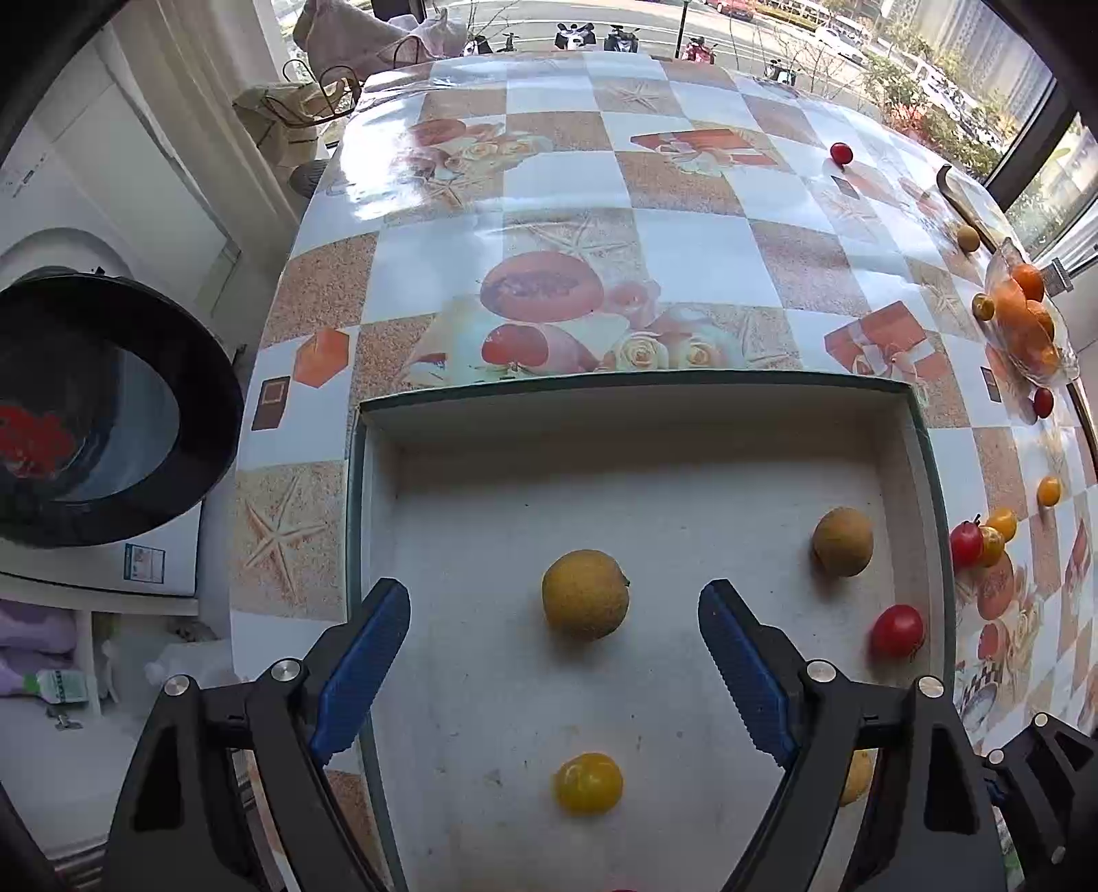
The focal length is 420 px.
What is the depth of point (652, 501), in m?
0.146
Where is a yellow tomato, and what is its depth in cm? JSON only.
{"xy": [589, 781], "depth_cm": 10.4}
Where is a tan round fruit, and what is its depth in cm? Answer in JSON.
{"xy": [585, 587], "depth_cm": 11.7}
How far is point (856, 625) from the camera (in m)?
0.132
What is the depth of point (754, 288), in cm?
17.5
